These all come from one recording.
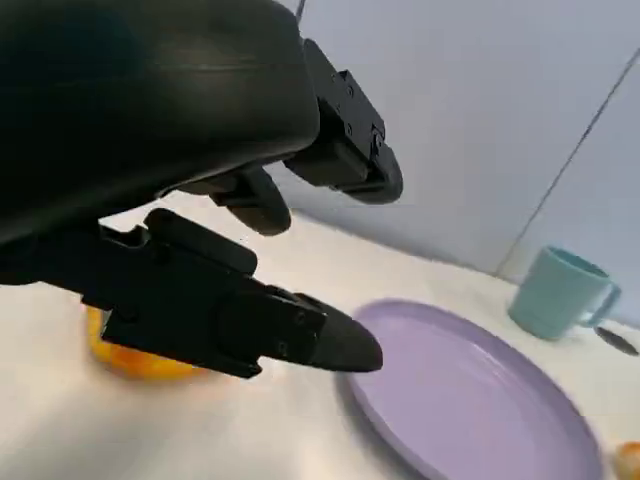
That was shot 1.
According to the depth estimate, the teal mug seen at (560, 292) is 42.0 cm from the camera.
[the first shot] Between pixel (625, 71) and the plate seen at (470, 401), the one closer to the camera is the plate seen at (470, 401).
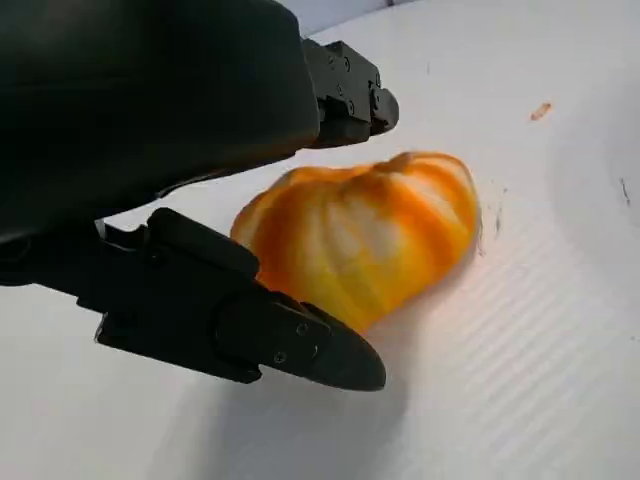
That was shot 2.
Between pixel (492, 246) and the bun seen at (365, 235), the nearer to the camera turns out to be the bun seen at (365, 235).
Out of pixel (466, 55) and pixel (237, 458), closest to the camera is pixel (237, 458).
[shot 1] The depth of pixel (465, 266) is 56.8 cm.
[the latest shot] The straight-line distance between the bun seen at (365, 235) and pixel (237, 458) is 9.8 cm.
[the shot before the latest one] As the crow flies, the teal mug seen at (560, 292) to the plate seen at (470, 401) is 19.8 cm.
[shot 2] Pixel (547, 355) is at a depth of 12.6 cm.
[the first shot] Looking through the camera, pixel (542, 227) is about 53.2 cm away.
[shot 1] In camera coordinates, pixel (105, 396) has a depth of 21.3 cm.
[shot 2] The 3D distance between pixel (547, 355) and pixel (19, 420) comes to 26.8 cm.
